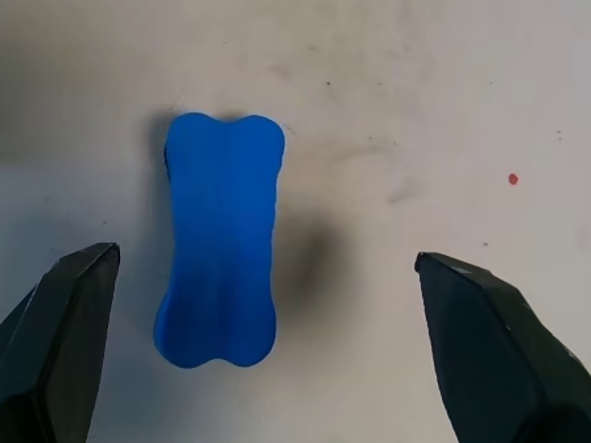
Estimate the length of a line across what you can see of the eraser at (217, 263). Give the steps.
Real span ≈ 6.3 cm
Opposite edges: (213, 359), (225, 120)
Span in pixels = √((225 − 213)² + (359 − 120)²) = 239 px
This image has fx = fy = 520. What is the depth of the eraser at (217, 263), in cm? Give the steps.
Depth = focal length × real span ÷ span in pixels = 520 × 6.3 ÷ 239 = 13.7 cm
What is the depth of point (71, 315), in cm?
9.0
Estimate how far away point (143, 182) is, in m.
0.154
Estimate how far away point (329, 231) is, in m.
0.150
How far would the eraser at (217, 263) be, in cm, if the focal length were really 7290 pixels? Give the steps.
Depth = focal length × real span ÷ span in pixels = 7290 × 6.3 ÷ 239 = 192.2 cm
